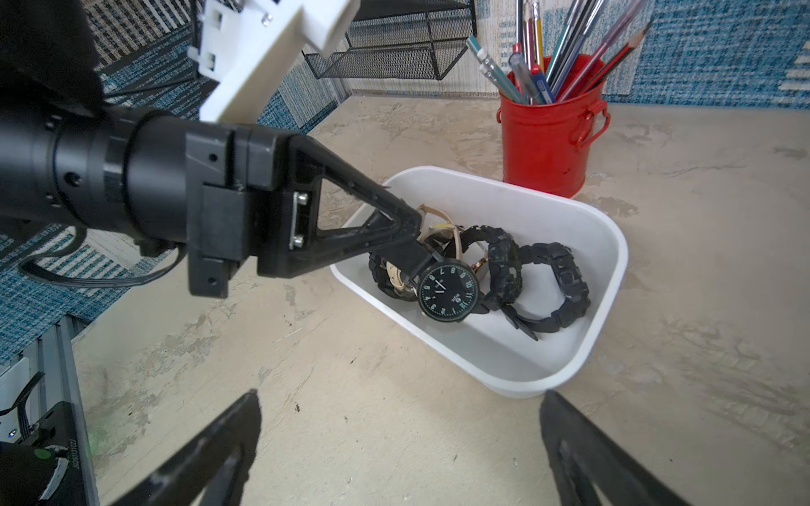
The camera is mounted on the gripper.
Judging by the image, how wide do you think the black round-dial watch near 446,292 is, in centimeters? 4.4 cm
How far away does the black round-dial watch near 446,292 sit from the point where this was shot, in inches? 7.9 in
